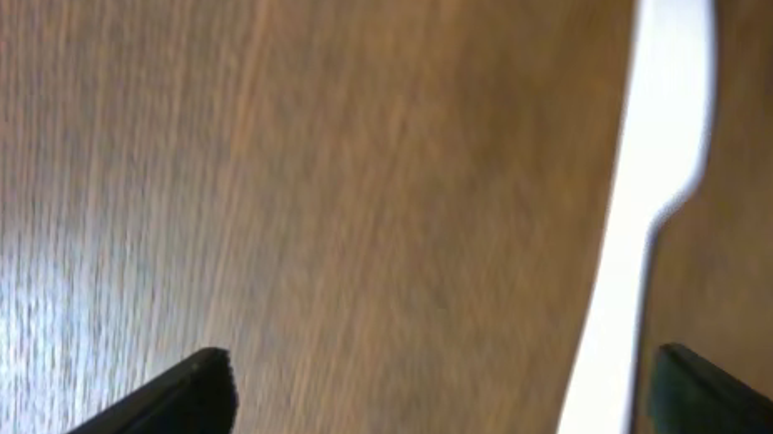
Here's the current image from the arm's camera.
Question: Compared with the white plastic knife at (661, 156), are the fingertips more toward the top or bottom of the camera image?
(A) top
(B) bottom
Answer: B

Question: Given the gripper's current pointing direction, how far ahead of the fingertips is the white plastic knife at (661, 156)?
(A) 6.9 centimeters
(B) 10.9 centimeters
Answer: A

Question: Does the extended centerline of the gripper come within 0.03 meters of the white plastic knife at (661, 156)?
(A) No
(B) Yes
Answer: A

